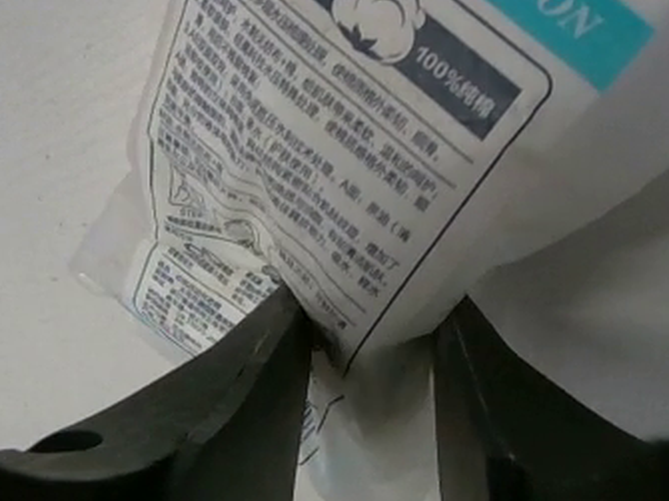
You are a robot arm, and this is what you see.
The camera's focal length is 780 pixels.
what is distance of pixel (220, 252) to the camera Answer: 14.6 centimeters
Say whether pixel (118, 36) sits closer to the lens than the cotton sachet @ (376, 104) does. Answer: no
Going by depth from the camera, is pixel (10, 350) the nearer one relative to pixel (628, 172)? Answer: no
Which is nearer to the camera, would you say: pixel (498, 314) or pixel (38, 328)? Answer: pixel (498, 314)
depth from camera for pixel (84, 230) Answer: 22.9 centimeters
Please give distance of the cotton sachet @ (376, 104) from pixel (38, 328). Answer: 19.0 centimeters
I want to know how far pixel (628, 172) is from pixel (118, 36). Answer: 13.0 centimeters
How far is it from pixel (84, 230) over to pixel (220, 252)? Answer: 9.6 centimeters
